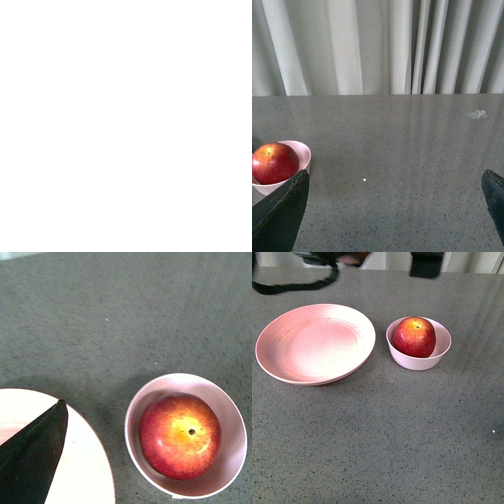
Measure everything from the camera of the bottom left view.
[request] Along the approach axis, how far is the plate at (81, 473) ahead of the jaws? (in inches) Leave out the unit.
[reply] 3.0
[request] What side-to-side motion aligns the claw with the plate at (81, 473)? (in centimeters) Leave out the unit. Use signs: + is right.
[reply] -6.9
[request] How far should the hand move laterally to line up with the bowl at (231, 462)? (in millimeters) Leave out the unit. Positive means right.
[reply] 73
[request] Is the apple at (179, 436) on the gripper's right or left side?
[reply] right
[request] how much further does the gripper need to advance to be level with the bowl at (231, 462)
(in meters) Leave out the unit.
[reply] 0.072
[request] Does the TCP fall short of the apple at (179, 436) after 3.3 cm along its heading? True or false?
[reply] true
